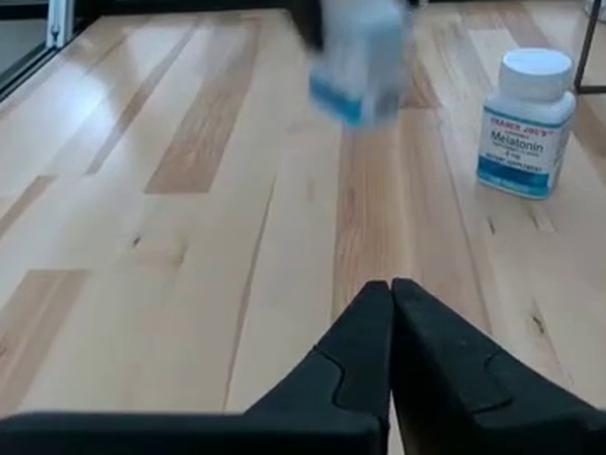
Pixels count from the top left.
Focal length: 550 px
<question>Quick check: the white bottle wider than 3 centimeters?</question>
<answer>Yes.</answer>
